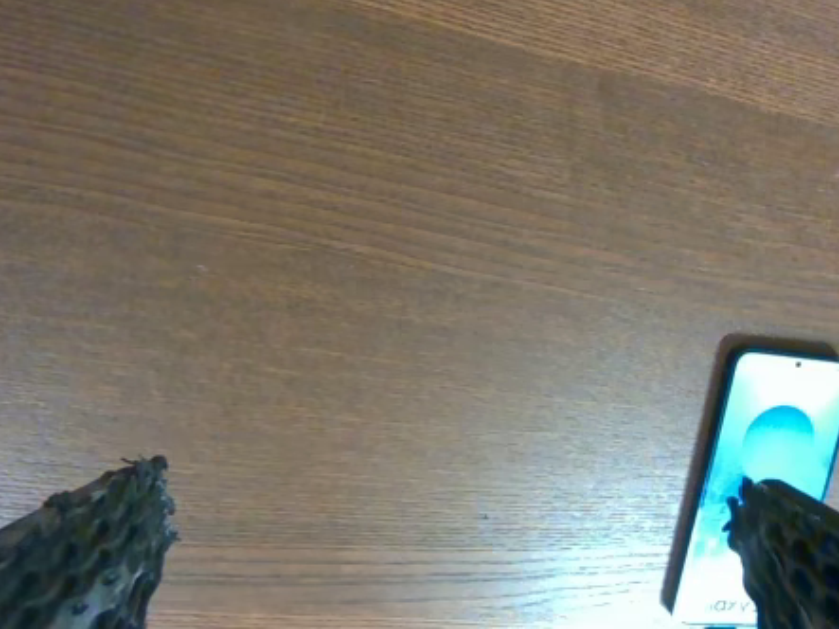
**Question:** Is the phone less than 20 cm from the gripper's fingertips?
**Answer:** no

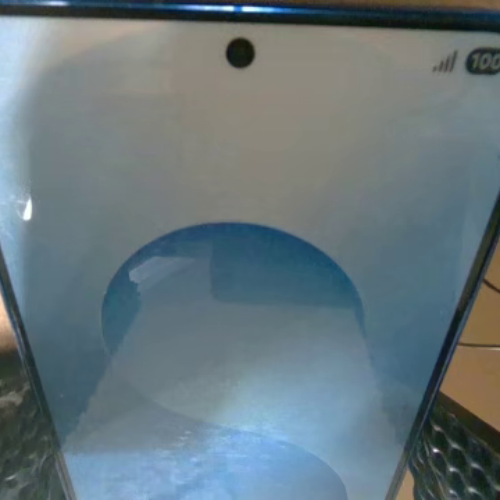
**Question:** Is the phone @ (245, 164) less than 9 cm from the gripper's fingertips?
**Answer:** yes

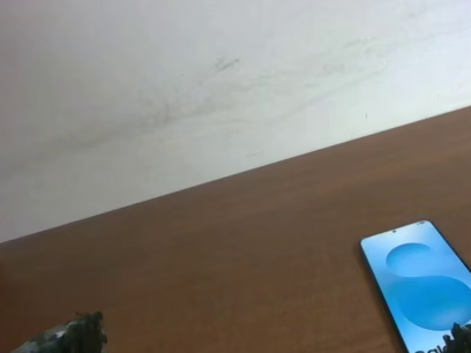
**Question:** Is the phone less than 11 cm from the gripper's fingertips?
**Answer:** no

